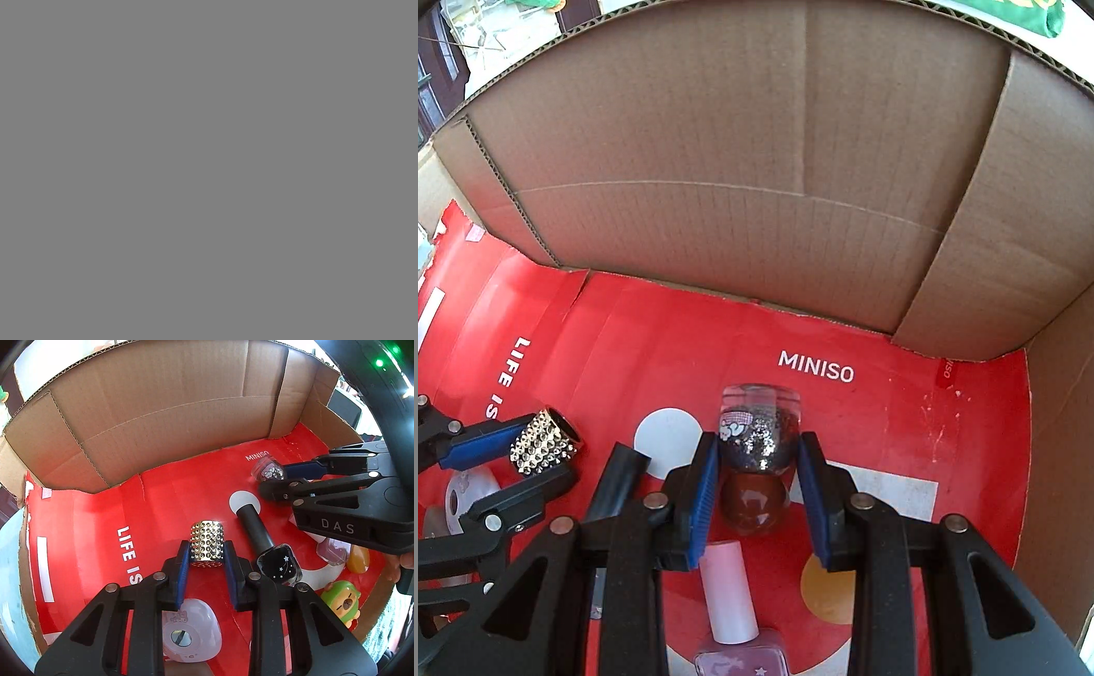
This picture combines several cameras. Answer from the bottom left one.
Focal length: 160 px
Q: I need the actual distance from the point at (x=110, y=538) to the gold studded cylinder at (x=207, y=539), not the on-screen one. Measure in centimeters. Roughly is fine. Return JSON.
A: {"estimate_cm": 9}
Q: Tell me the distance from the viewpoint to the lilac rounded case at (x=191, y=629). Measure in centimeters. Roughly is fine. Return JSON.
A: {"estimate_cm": 8}
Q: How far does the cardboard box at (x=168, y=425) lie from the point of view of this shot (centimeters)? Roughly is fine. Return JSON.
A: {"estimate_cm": 13}
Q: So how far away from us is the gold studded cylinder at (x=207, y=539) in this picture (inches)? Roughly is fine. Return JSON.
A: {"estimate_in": 4}
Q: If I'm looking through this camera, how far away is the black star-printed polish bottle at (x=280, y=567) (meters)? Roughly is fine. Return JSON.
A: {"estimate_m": 0.10}
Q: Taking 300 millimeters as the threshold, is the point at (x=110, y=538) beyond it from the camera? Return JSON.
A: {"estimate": false}
